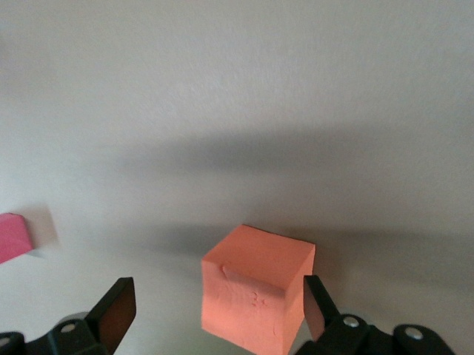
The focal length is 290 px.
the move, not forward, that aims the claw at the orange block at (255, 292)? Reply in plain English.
In the wrist camera view, aligning the jaws with the orange block at (255, 292) takes a move of 2.0 centimeters right and 0.3 centimeters down.
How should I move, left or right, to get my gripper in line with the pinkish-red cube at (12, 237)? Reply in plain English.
To line up with the pinkish-red cube at (12, 237), the gripper must shift left.
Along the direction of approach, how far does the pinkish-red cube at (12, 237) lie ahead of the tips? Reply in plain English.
Measured along the approach axis, the fingertips are short of the pinkish-red cube at (12, 237) by 18.7 centimeters.
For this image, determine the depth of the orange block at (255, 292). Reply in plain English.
The orange block at (255, 292) is at a depth of 15.9 centimeters.
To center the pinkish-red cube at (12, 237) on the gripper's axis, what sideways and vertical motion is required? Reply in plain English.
To center the pinkish-red cube at (12, 237) on the tool axis, the gripper moves 26.7 centimeters left and 3.4 centimeters down.
